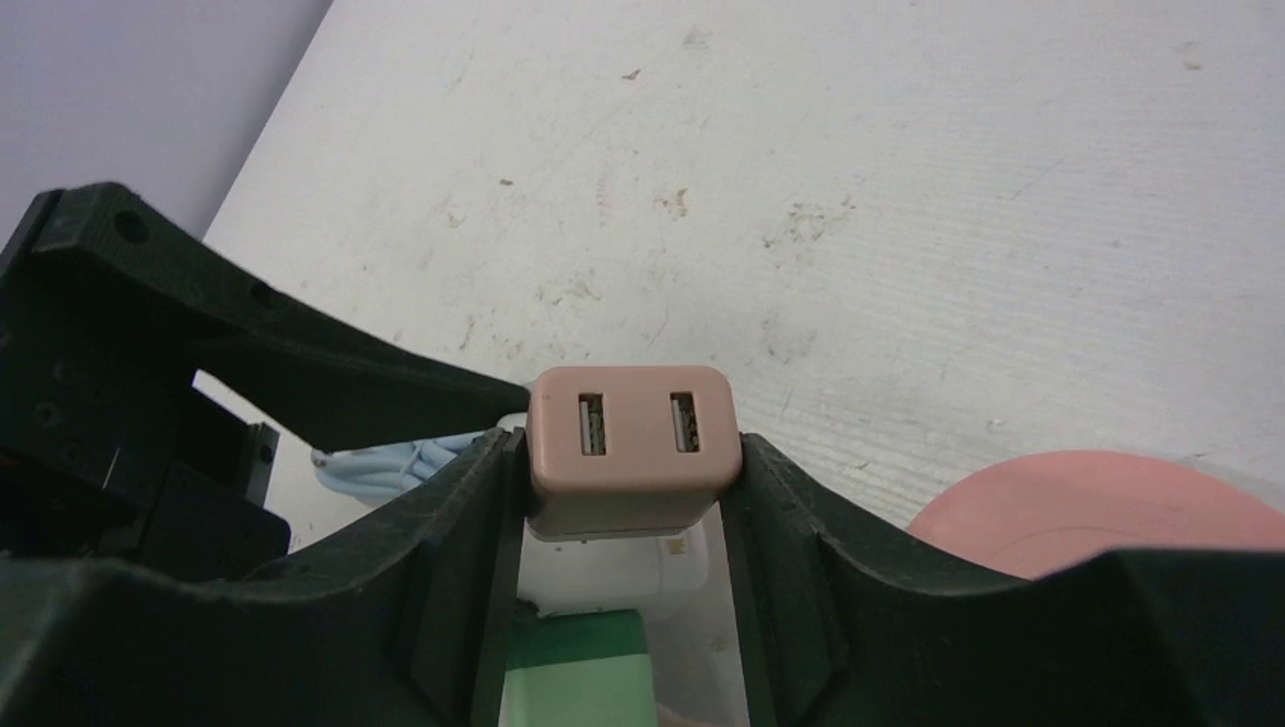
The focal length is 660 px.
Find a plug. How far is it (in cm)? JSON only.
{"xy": [631, 424], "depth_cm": 12.4}
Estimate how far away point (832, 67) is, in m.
0.281
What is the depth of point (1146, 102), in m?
0.207
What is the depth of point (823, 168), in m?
0.266
